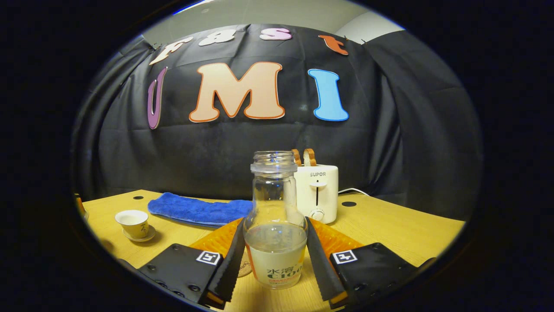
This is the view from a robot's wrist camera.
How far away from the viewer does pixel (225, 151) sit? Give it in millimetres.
493 mm
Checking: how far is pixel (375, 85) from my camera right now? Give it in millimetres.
524 mm
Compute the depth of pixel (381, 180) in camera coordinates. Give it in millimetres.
576 mm
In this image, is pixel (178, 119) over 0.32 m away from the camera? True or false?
true
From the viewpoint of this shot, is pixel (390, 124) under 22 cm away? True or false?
false
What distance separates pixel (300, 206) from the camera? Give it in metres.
0.308 m
